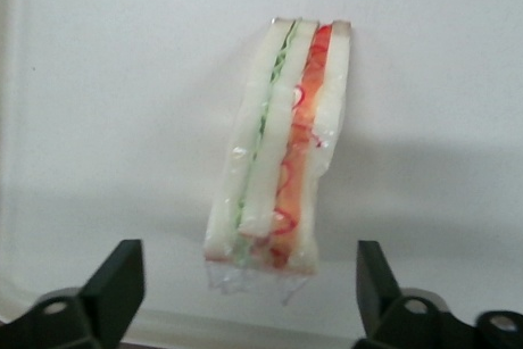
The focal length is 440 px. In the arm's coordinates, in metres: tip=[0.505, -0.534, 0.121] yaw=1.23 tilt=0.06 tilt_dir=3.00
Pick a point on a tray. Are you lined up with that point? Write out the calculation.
Tray: at (102, 60)
Where the gripper would land: (258, 225)
Error right in the picture ≈ -0.101 m
Error up in the picture ≈ 0.072 m
Picture right, in the arm's axes = (cos(yaw), sin(yaw)) = (cos(1.23), sin(1.23)) = (0.334, 0.942)
Picture up, in the arm's axes = (-sin(yaw), cos(yaw)) = (-0.942, 0.334)
Move = error right × picture right + error up × picture up = -0.101 × (0.334, 0.942) + 0.072 × (-0.942, 0.334) = (-0.102, -0.071) m
Target = tip + move = (0.505, -0.534) + (-0.102, -0.071) = (0.403, -0.605) m
Length of the move = √((-0.102)² + (-0.071)²) = 0.124 m
Lined up (within 0.02 m)? 0.124 ≥ 0.02, so no
